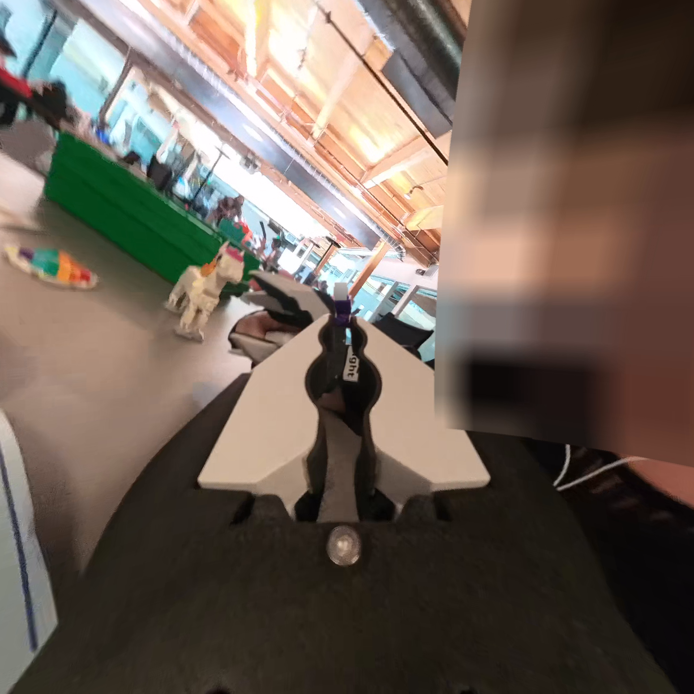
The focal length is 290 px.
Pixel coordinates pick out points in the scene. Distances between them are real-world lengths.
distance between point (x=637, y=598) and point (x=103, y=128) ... 709.7 centimetres.
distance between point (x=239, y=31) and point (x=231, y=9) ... 34.6 centimetres.
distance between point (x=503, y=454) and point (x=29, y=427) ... 19.9 centimetres.
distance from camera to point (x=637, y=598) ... 18.4 centimetres.
